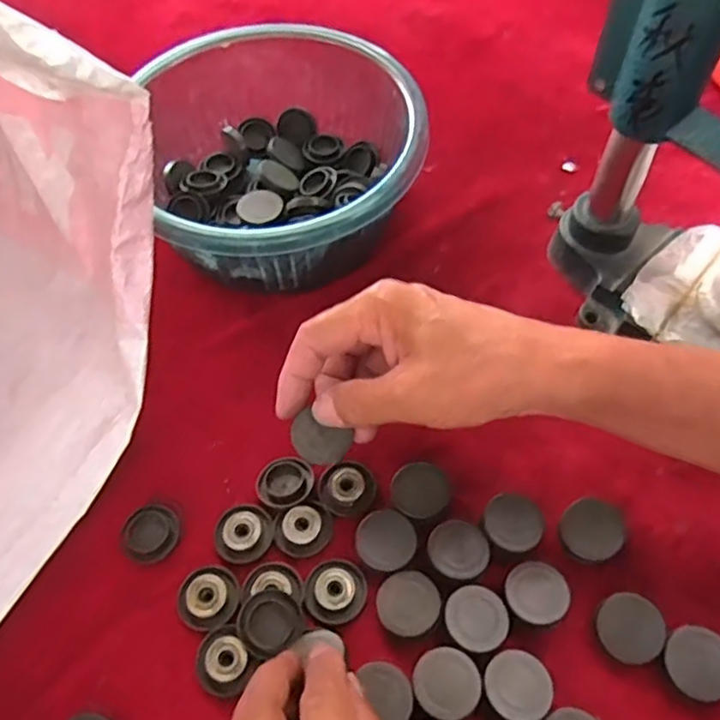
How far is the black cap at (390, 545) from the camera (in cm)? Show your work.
Endpoints: (386, 508), (386, 573)
Real size: about 3.6 cm
Size in pixels = 573 - 508 = 65 px
Focal length: about 650 px
Distance = focal length * real size / size in pixels = 650 * 3.6 / 65 = 36.0 cm
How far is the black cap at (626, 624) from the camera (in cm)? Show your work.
Endpoints: (630, 592), (630, 665)
Real size: about 3.7 cm
Size in pixels = 665 - 592 = 73 px
Distance = focal length * real size / size in pixels = 650 * 3.7 / 73 = 32.9 cm
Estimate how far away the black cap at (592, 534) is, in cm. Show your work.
Endpoints: (558, 530), (627, 530)
Real size: about 3.8 cm
Size in pixels = 627 - 558 = 69 px
Distance = focal length * real size / size in pixels = 650 * 3.8 / 69 = 35.8 cm
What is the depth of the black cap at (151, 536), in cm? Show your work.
Endpoints: (151, 503), (151, 564)
Real size: about 3.4 cm
Size in pixels = 564 - 503 = 61 px
Distance = focal length * real size / size in pixels = 650 * 3.4 / 61 = 36.2 cm
